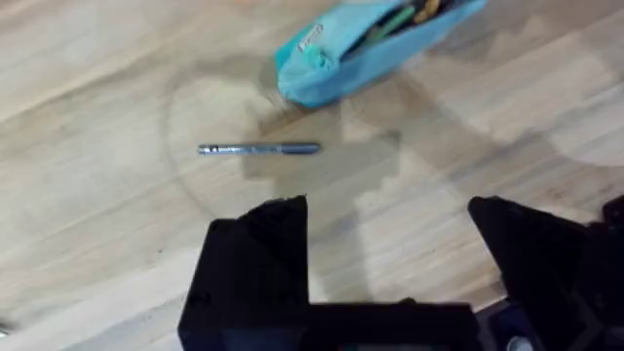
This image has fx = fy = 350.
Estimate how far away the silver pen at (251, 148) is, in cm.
41.6
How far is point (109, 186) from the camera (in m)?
0.420
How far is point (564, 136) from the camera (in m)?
0.474
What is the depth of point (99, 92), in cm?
39.9
